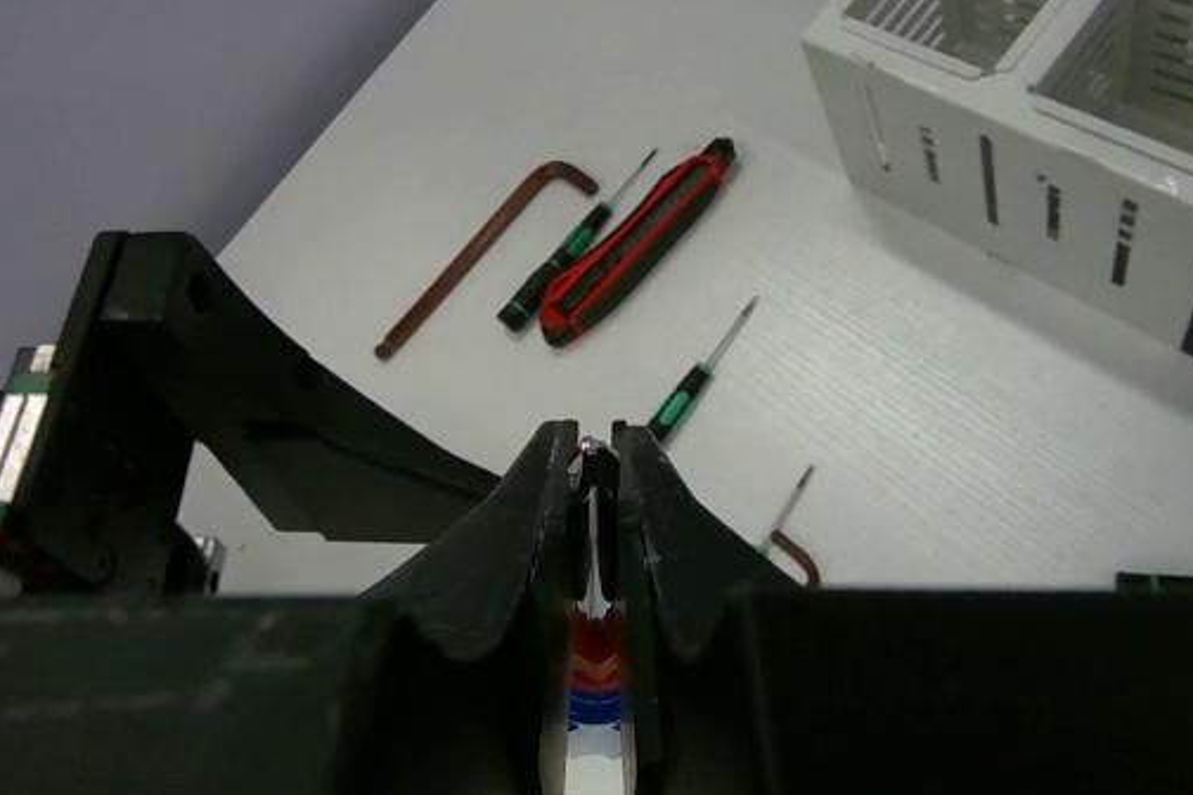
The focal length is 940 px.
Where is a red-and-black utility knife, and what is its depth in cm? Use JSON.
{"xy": [597, 282], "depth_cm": 55.0}
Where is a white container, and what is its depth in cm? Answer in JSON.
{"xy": [1066, 81], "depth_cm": 38.8}
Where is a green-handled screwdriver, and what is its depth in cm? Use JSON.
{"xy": [682, 398], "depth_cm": 50.4}
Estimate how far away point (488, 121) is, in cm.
65.9
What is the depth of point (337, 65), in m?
0.74
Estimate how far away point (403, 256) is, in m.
0.64
